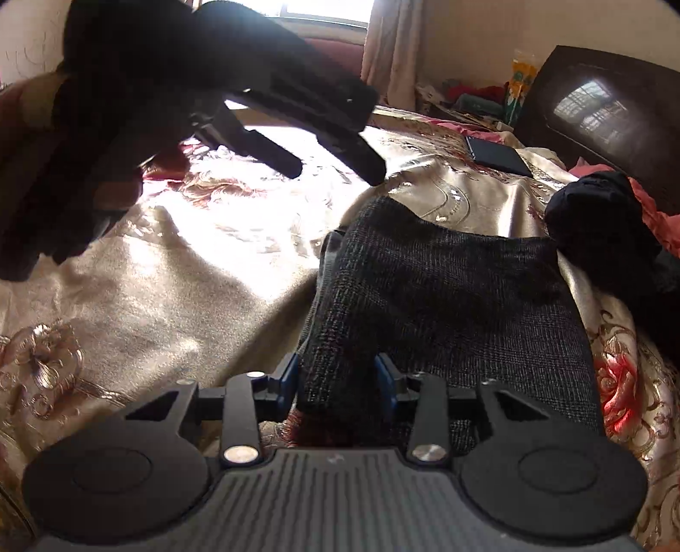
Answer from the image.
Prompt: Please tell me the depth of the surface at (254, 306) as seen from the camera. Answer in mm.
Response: The camera is 216 millimetres from the surface at (254, 306).

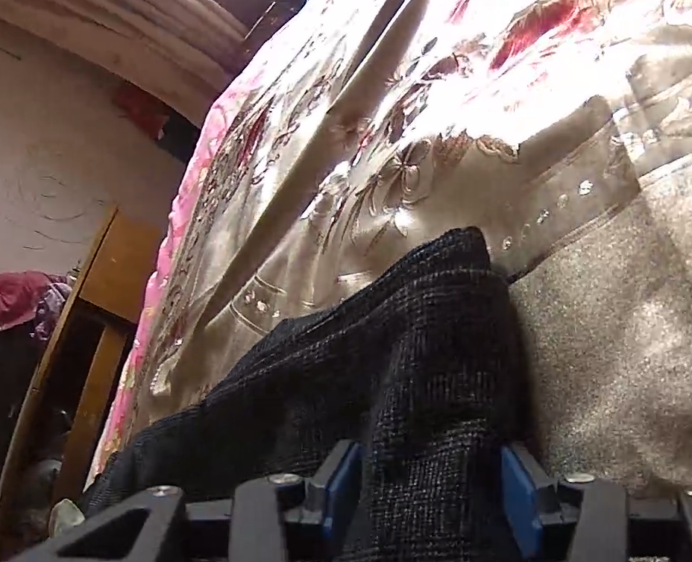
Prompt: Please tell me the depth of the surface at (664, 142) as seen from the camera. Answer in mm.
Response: The camera is 147 millimetres from the surface at (664, 142).

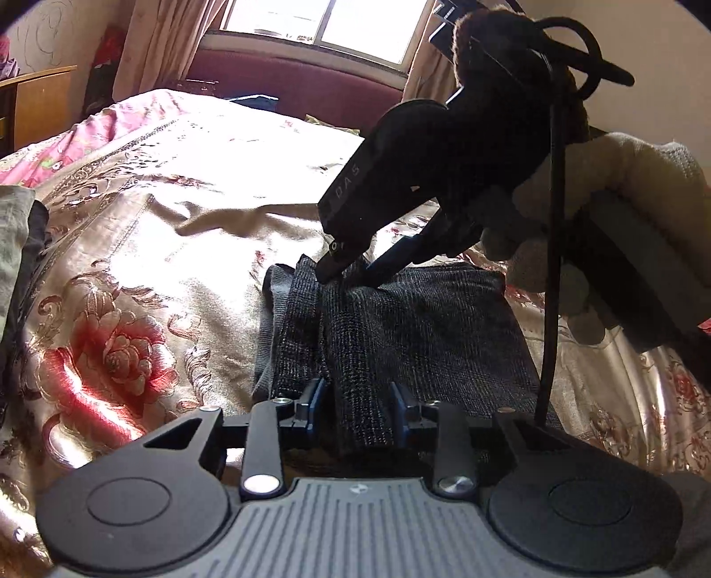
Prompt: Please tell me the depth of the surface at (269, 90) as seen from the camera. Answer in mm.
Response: The camera is 1687 millimetres from the surface at (269, 90).

